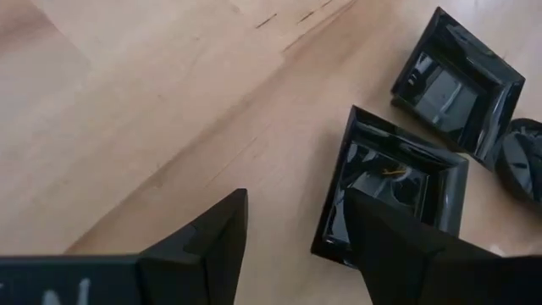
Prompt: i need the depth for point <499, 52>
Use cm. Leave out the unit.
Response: 16.6

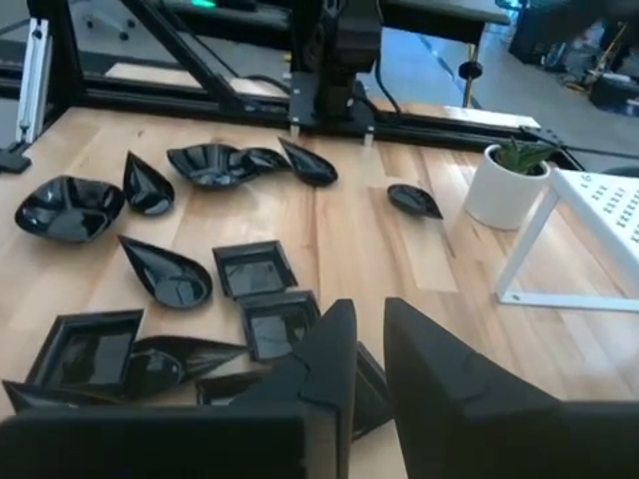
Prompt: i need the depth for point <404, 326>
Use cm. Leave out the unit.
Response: 8.8

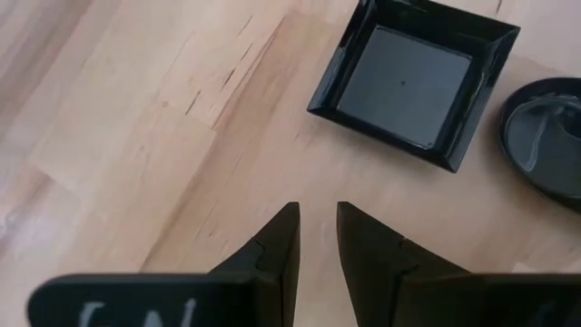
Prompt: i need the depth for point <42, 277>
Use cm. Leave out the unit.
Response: 14.7

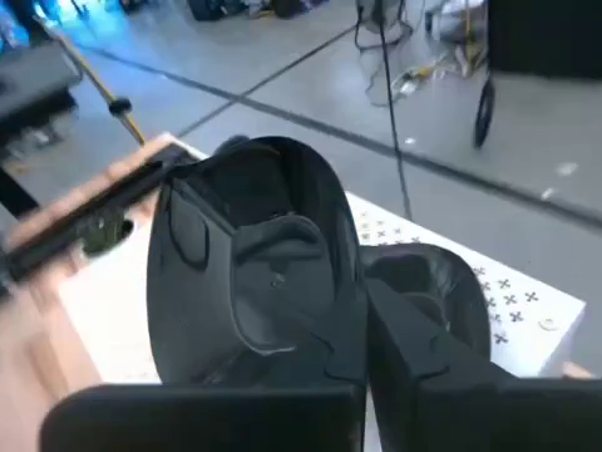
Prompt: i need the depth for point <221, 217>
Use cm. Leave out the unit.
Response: 15.7

